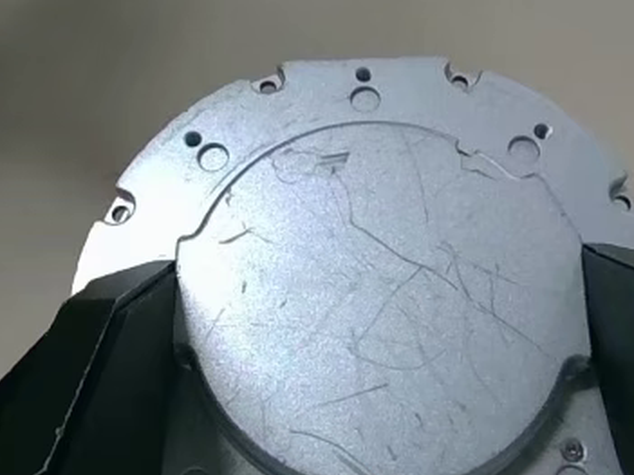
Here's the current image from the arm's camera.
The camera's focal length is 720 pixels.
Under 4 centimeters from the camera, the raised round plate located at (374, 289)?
No
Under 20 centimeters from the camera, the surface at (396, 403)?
Yes
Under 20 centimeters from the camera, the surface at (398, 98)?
Yes
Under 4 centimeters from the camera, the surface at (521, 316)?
No
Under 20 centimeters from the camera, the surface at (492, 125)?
Yes
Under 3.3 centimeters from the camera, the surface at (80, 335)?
No
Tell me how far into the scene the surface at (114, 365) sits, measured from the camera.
7.3 centimeters
